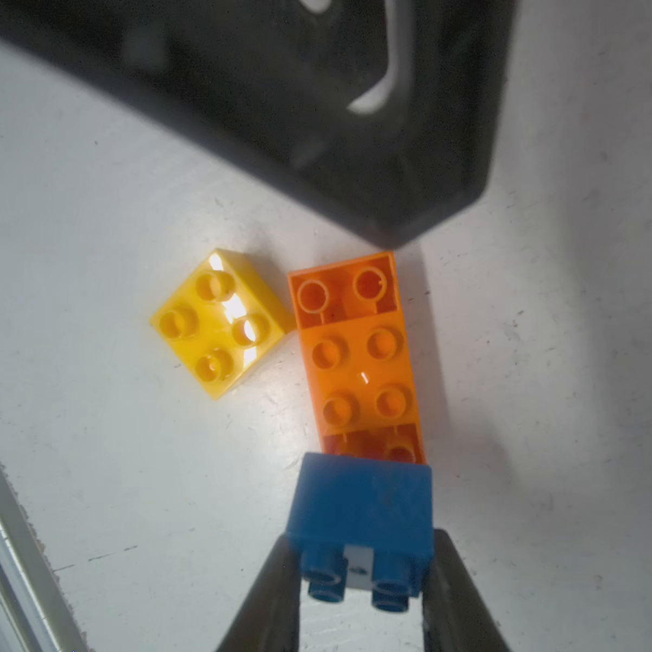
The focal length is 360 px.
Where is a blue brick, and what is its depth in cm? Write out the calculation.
Pixel: (361, 506)
Edges: (287, 524), (432, 540)
Span in pixels = √((432 − 287)² + (540 − 524)²) = 146 px
True span ≈ 3.1 cm
Distance = focal length × true span ÷ span in pixels = 360 × 3.1 ÷ 146 = 7.6 cm
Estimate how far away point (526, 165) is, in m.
0.109
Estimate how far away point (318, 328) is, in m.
0.096
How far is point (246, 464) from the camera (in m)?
0.133
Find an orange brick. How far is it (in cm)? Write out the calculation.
Pixel: (346, 295)
Edges: (307, 373), (409, 356)
Span in pixels = √((409 − 307)² + (373 − 356)²) = 103 px
True span ≈ 2.7 cm
Distance = focal length × true span ÷ span in pixels = 360 × 2.7 ÷ 103 = 9.4 cm
